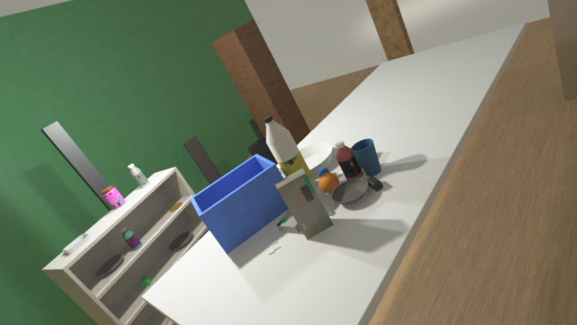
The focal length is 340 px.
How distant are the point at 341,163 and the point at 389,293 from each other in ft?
3.53

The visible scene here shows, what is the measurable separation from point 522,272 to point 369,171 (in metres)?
1.09

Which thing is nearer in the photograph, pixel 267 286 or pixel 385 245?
pixel 385 245

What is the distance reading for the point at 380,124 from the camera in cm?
144.0

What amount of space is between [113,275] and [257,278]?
1056 millimetres

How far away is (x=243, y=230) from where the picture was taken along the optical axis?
3.773 ft

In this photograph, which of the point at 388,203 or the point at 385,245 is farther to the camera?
the point at 388,203

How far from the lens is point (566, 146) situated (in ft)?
7.09

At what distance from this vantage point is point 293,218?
1.08m

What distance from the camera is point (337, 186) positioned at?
1116 mm

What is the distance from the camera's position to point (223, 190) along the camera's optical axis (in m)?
1.29

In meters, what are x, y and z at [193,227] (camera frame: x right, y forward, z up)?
(-0.614, 2.203, -0.422)

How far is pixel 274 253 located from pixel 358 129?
730 mm

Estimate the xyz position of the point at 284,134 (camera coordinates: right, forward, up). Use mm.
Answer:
(-13, 1142, 93)

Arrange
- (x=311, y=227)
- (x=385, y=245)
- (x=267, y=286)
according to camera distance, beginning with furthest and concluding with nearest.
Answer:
(x=311, y=227) → (x=267, y=286) → (x=385, y=245)

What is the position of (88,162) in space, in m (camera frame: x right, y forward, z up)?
(-1.174, 2.003, -0.002)

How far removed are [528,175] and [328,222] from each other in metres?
1.76

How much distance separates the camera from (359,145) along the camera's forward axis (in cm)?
114.2

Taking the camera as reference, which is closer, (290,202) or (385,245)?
(385,245)

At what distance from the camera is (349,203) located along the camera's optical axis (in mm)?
1027

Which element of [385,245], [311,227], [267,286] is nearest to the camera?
[385,245]

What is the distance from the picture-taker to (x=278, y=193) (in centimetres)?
117.7

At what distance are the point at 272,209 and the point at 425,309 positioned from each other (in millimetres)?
1048
